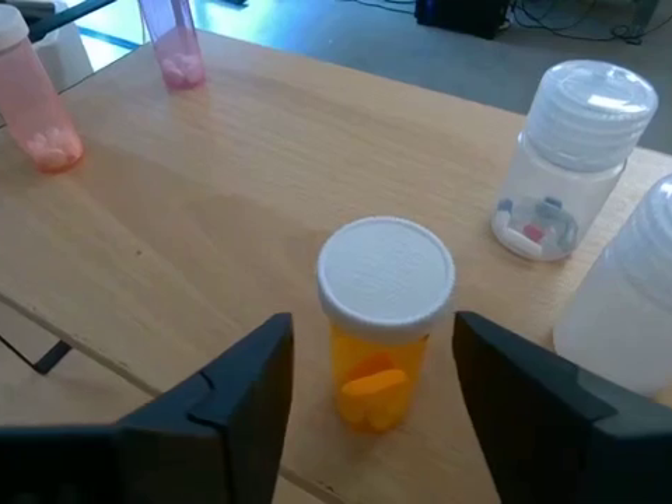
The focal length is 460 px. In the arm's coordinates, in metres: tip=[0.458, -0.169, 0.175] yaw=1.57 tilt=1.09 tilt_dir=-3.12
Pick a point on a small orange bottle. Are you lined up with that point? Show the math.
Small orange bottle: pixel (381, 336)
Where the gripper would land if lowered vertically: (381, 328)
Gap right in the picture ≈ -0.001 m
Gap up in the picture ≈ -0.015 m
Picture right, in the arm's axes = (cos(yaw), sin(yaw)) = (cos(1.57), sin(1.57)) = (0.001, 1.000)
Picture up, in the arm's axes = (-sin(yaw), cos(yaw)) = (-1.000, 0.001)
Move = gap right × picture right + gap up × picture up = -0.001 × (0.001, 1.000) + (-0.015) × (-1.000, 0.001) = (0.015, -0.001) m
Goal = tip + move = (0.458, -0.169) + (0.015, -0.001) = (0.473, -0.170) m
Length of the move = √(0.015² + (-0.001)²) = 0.015 m
Lined up (within 0.02 m)? 0.015 < 0.02, so yes
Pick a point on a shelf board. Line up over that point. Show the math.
Shelf board: pixel (161, 210)
Where the gripper would land if lowered vertically: (381, 328)
Gap right in the picture ≈ -0.083 m
Gap up in the picture ≈ 0.075 m
Picture right, in the arm's axes = (cos(yaw), sin(yaw)) = (cos(1.57), sin(1.57)) = (0.001, 1.000)
Picture up, in the arm's axes = (-sin(yaw), cos(yaw)) = (-1.000, 0.001)
Move = gap right × picture right + gap up × picture up = -0.083 × (0.001, 1.000) + 0.075 × (-1.000, 0.001) = (-0.075, -0.083) m
Goal = tip + move = (0.458, -0.169) + (-0.075, -0.083) = (0.383, -0.252) m
Length of the move = √((-0.075)² + (-0.083)²) = 0.112 m
Already lined up (within 0.02 m)? 0.112 ≥ 0.02, so no
